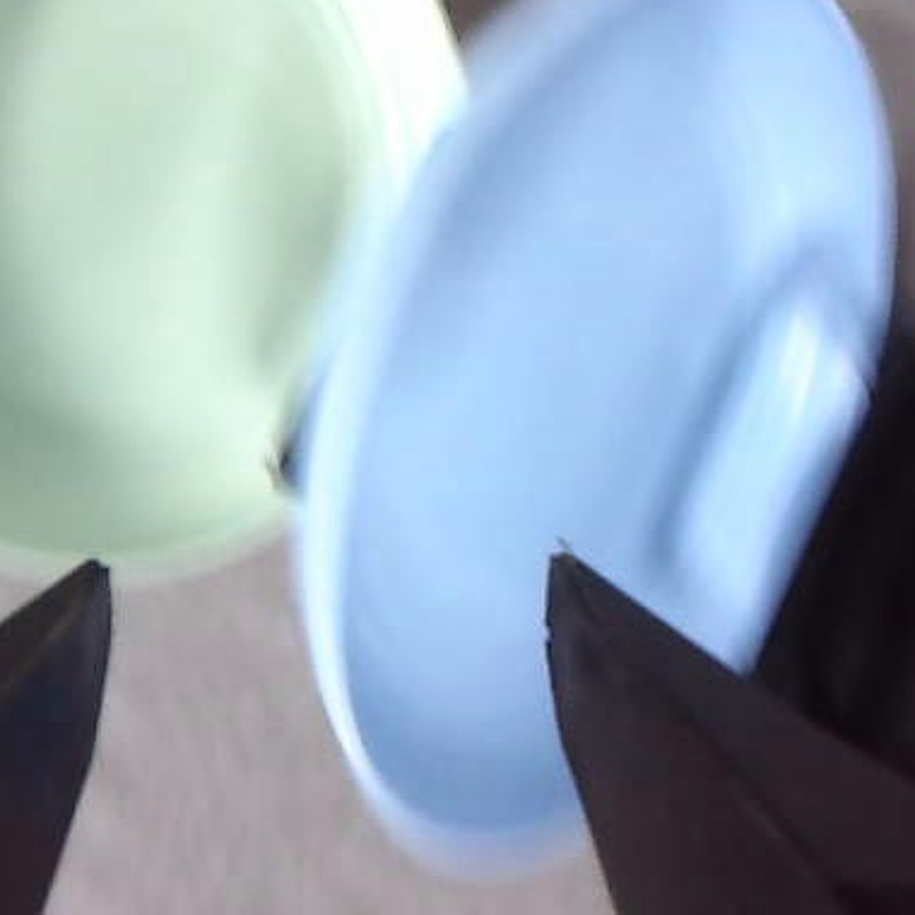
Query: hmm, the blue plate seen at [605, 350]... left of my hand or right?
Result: Right
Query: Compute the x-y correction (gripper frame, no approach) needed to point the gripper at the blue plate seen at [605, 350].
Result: 0.068 m right; 0.027 m down
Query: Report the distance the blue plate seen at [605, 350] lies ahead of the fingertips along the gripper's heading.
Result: 0.140 m
